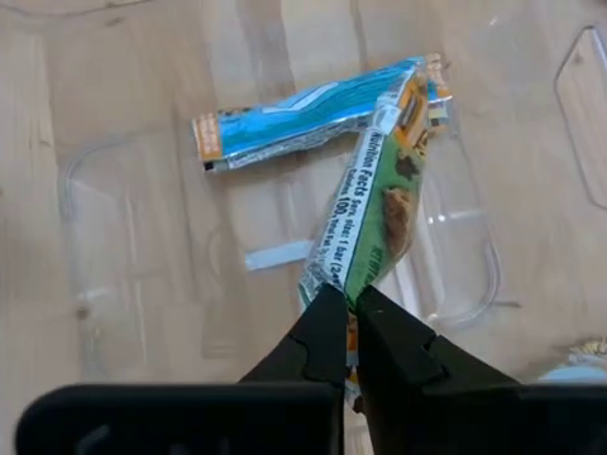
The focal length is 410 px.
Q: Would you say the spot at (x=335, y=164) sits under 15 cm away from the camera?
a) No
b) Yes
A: a) No
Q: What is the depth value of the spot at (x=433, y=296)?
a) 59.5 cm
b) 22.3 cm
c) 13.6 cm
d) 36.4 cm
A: b) 22.3 cm
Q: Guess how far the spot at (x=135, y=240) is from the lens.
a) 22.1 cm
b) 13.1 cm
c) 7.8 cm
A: a) 22.1 cm
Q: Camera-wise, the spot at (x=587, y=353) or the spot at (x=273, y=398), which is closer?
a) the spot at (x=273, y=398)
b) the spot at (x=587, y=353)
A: a) the spot at (x=273, y=398)
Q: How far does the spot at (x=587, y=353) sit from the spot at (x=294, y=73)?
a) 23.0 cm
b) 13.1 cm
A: a) 23.0 cm
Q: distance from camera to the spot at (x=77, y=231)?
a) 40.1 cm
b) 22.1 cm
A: b) 22.1 cm
